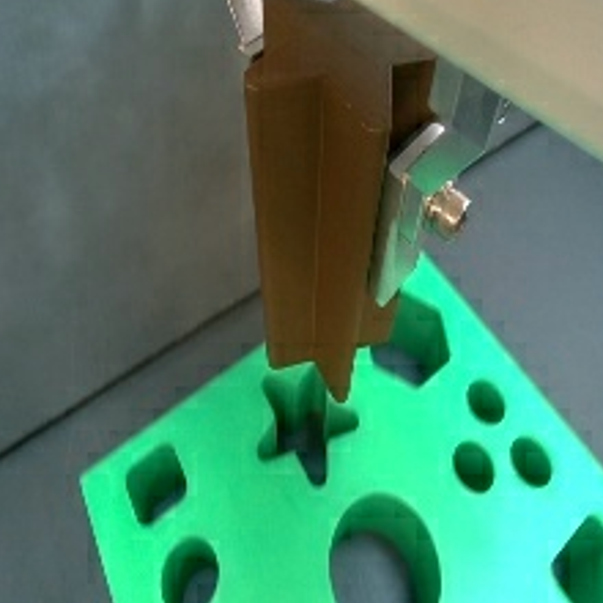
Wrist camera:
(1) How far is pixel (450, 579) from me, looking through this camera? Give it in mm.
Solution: about 200 mm
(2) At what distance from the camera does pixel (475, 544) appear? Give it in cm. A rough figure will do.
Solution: about 21 cm
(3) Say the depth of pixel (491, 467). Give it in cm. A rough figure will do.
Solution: about 23 cm
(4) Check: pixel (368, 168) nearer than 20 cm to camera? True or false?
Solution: true
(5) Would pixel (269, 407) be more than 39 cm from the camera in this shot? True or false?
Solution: false
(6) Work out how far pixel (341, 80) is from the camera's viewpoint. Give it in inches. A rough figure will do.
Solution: about 4 in
